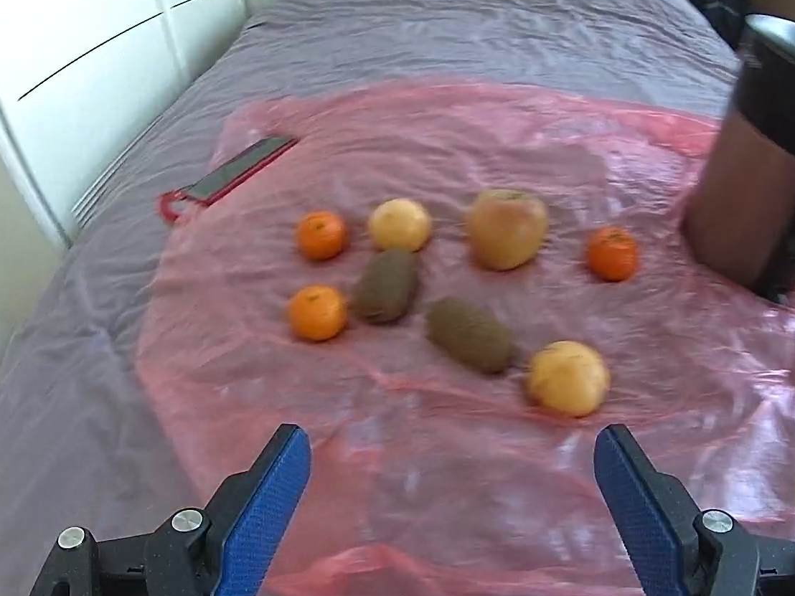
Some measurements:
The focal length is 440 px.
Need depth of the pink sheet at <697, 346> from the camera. 11.5 inches.
